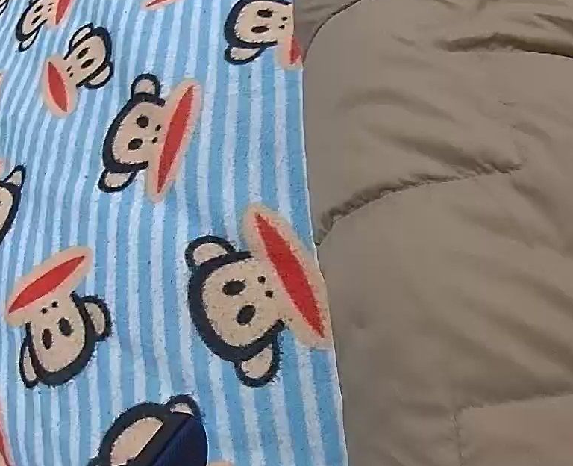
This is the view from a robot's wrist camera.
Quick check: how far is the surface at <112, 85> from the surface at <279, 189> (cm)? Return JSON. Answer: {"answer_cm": 16.1}
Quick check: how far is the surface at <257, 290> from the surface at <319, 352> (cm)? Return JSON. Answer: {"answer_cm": 4.6}
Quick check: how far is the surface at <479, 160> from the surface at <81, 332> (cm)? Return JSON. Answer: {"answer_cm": 22.6}
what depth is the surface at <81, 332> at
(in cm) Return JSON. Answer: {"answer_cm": 24.5}
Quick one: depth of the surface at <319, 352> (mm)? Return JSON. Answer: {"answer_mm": 220}
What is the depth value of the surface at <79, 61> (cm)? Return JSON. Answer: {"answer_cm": 32.9}
